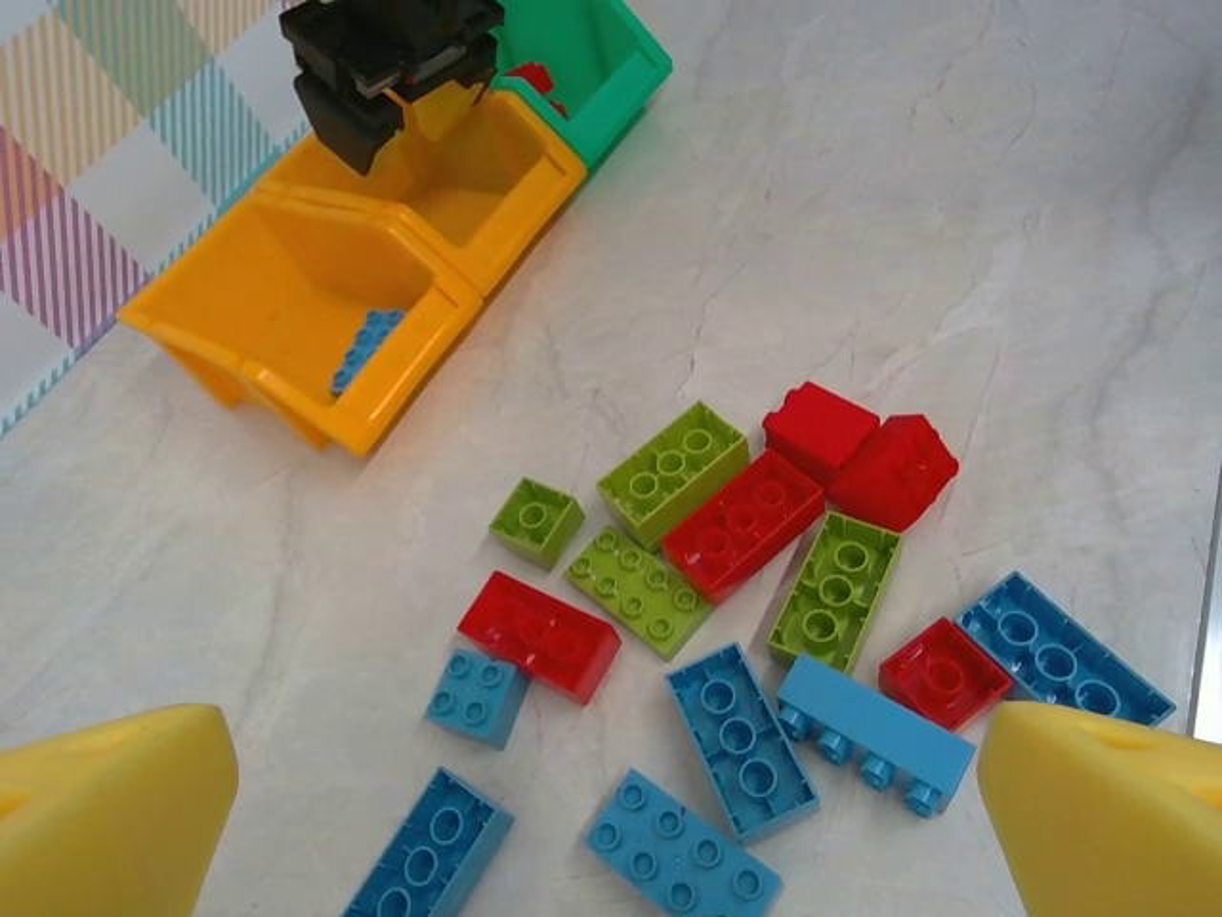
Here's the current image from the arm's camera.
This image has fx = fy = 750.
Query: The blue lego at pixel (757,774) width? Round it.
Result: 3cm
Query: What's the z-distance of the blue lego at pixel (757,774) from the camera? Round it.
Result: 27cm
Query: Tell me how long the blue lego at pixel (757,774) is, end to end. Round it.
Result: 6cm
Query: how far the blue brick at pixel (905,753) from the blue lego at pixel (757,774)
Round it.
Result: 5cm
